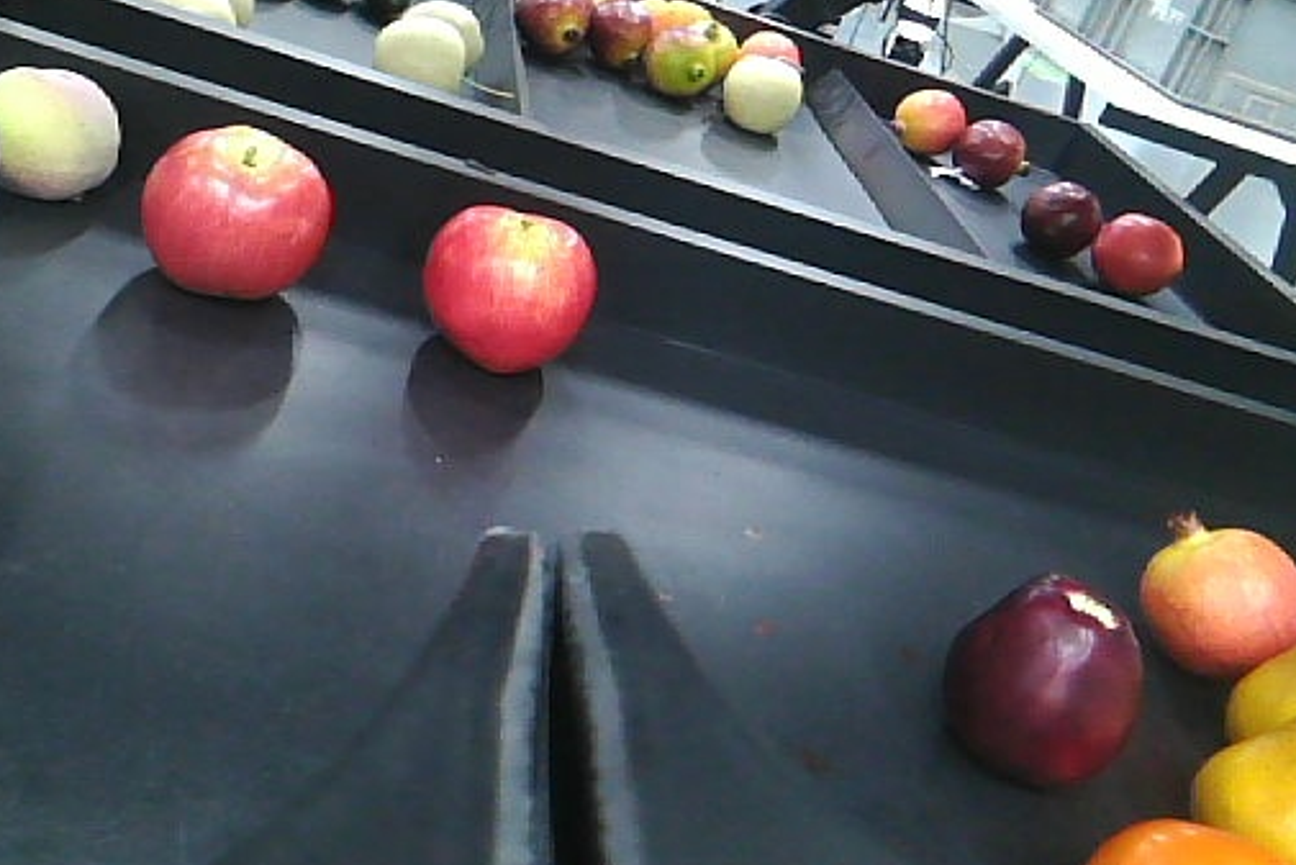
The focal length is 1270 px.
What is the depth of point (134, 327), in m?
0.653
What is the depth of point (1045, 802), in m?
0.547
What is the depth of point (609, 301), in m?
0.839
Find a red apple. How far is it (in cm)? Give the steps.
Pixel: (234, 201)
Edge pixels: (142, 213), (332, 213)
Size in pixels = 332 - 142 = 190 px
True size ≈ 9.9 cm
Distance = focal length × true size / size in pixels = 1270 × 9.9 / 190 = 66.2 cm
